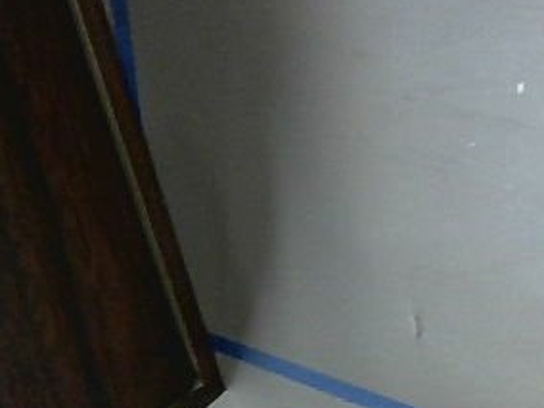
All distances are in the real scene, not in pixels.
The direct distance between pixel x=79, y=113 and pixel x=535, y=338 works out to 194 millimeters.
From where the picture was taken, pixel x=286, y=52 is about 333 millimeters away.
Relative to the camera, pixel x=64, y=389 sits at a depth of 353 millimeters.
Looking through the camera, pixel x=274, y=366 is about 402 millimeters away.
